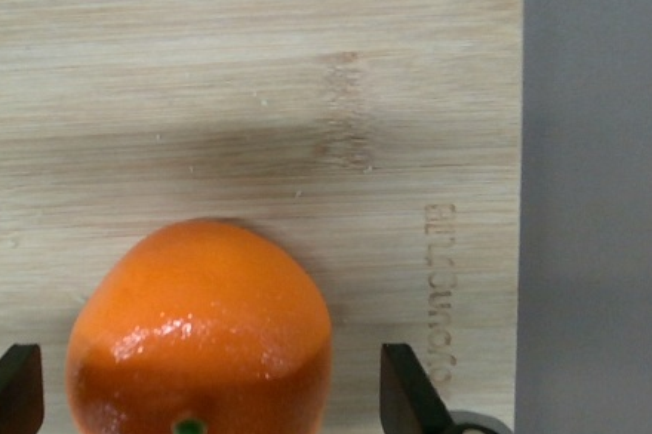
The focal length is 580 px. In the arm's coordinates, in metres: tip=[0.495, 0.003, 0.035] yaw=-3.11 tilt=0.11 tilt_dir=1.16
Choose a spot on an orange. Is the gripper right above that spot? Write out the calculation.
Orange: at (200, 348)
Spot straight below the gripper: (213, 356)
Error right in the image ≈ 0.000 m
Error up in the image ≈ 0.016 m
Image right, in the arm's axes = (cos(yaw), sin(yaw)) = (cos(-3.11), sin(-3.11)) = (-1.000, -0.032)
Image up, in the arm's axes = (-sin(yaw), cos(yaw)) = (0.032, -1.000)
Move = error right × image right + error up × image up = 0.000 × (-1.000, -0.032) + 0.016 × (0.032, -1.000) = (0.001, -0.016) m
New position = tip + move = (0.495, 0.003) + (0.001, -0.016) = (0.496, -0.013) m
Length of the move = √(0.001² + (-0.016)²) = 0.016 m
Lined up (within 0.02 m)? 0.016 < 0.02, so yes
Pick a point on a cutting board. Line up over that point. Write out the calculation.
Cutting board: at (18, 117)
Spot straight below the gripper: (213, 356)
Error right in the image ≈ -0.065 m
Error up in the image ≈ 0.065 m
Image right, in the arm's axes = (cos(yaw), sin(yaw)) = (cos(-3.11), sin(-3.11)) = (-1.000, -0.032)
Image up, in the arm's axes = (-sin(yaw), cos(yaw)) = (0.032, -1.000)
Move = error right × image right + error up × image up = -0.065 × (-1.000, -0.032) + 0.065 × (0.032, -1.000) = (0.067, -0.063) m
New position = tip + move = (0.495, 0.003) + (0.067, -0.063) = (0.562, -0.060) m
Length of the move = √(0.067² + (-0.063)²) = 0.092 m
Lined up before the move (within 0.02 m)? 0.092 ≥ 0.02, so no
